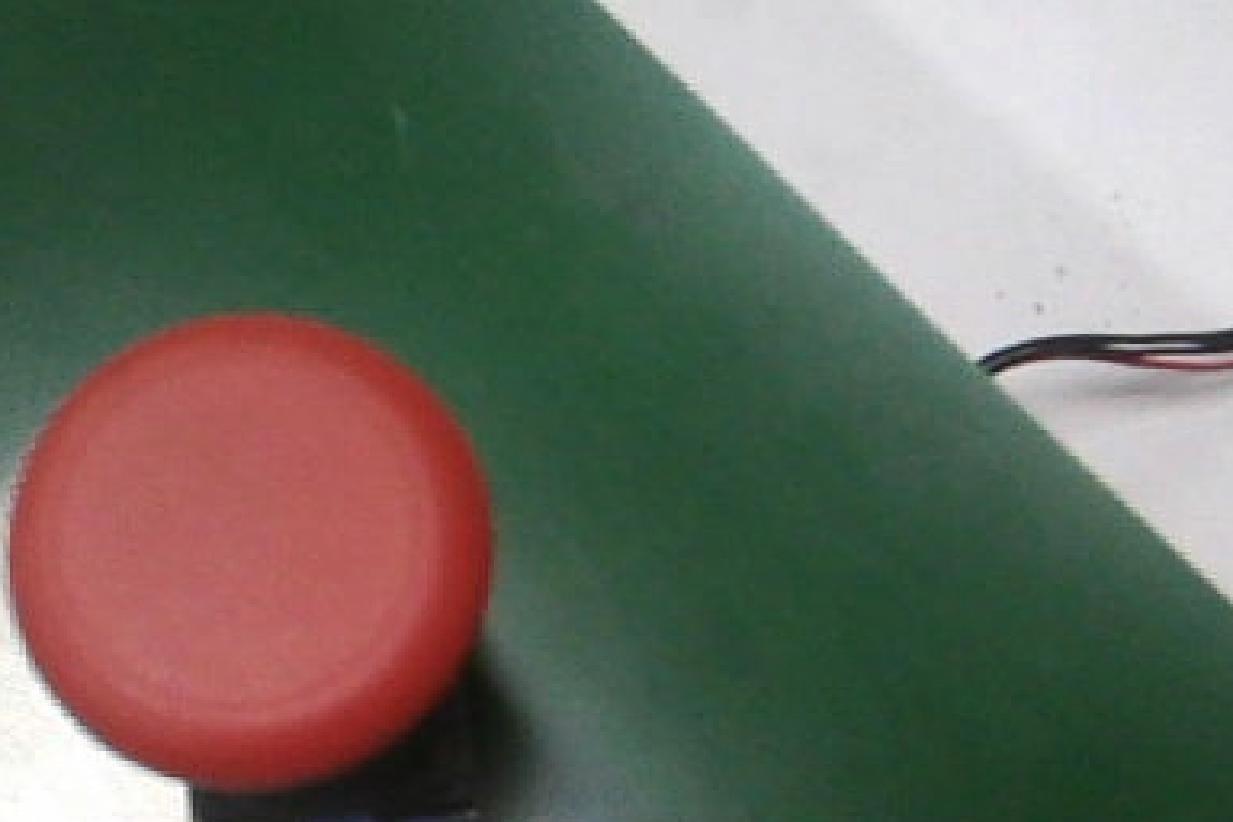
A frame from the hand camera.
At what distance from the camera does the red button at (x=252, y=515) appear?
Roughly 12.1 centimeters.

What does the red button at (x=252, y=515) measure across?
Roughly 3.7 centimeters.

